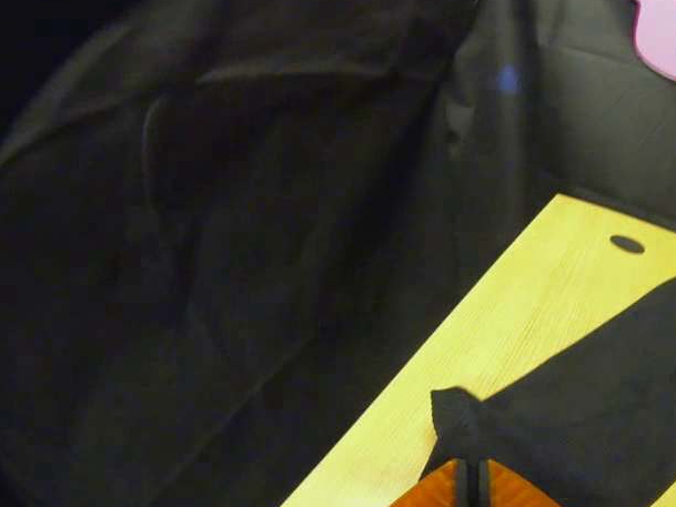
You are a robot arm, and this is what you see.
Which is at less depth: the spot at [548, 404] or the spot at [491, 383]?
The spot at [548, 404].
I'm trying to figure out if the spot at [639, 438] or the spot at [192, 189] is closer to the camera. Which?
The spot at [639, 438].
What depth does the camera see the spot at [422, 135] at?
69.7 centimetres.
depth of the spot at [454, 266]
87.3 centimetres.
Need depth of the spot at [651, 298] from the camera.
23.6 centimetres.
